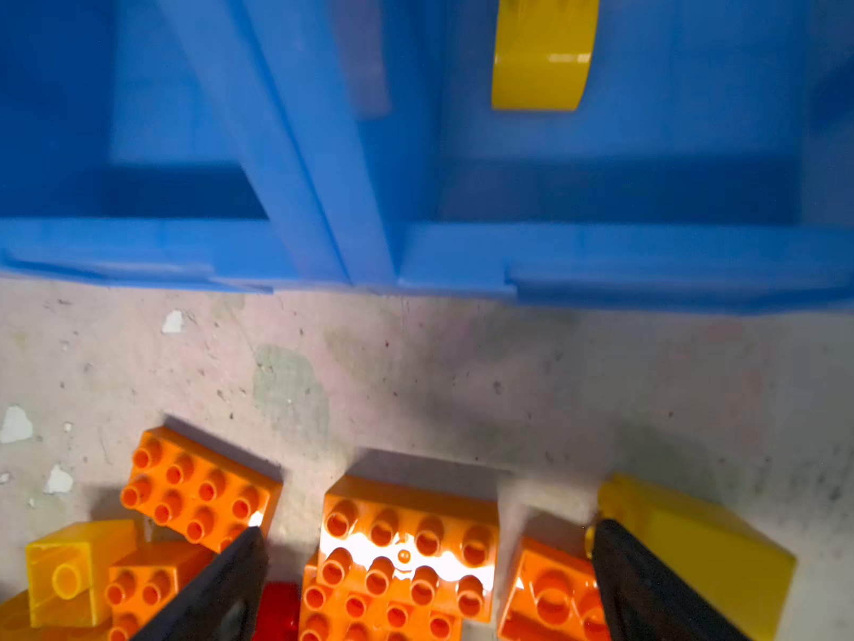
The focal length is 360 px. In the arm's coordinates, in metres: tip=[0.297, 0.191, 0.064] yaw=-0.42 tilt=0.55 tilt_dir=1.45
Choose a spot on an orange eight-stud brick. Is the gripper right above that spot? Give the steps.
Orange eight-stud brick: at (407, 533)
Spot straight below the gripper: (445, 472)
Offset right in the picture ≈ -0.012 m
Offset up in the picture ≈ -0.015 m
Picture right, in the arm's axes = (cos(yaw), sin(yaw)) = (cos(-0.42), sin(-0.42)) = (0.913, -0.408)
Picture up, in the arm's axes = (-sin(yaw), cos(yaw)) = (0.408, 0.913)
Move = offset right * picture right + offset up * picture up = -0.012 * (0.913, -0.408) + (-0.015) * (0.408, 0.913) = (-0.017, -0.009) m
Goal = tip + move = (0.297, 0.191) + (-0.017, -0.009) = (0.280, 0.182) m
Length of the move = sqrt((-0.017)^2 + (-0.009)^2) = 0.019 m
Lined up (within 0.02 m)? 0.019 < 0.02, so yes
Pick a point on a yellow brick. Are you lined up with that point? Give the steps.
Yellow brick: at (698, 549)
Spot straight below the gripper: (445, 472)
Offset right in the picture ≈ 0.077 m
Offset up in the picture ≈ -0.007 m
Picture right, in the arm's axes = (cos(yaw), sin(yaw)) = (cos(-0.42), sin(-0.42)) = (0.913, -0.408)
Picture up, in the arm's axes = (-sin(yaw), cos(yaw)) = (0.408, 0.913)
Move = offset right * picture right + offset up * picture up = 0.077 * (0.913, -0.408) + (-0.007) * (0.408, 0.913) = (0.067, -0.038) m
Goal = tip + move = (0.297, 0.191) + (0.067, -0.038) = (0.364, 0.153) m
Length of the move = sqrt(0.067^2 + (-0.038)^2) = 0.077 m
Lined up (within 0.02 m)? 0.077 >= 0.02, so no
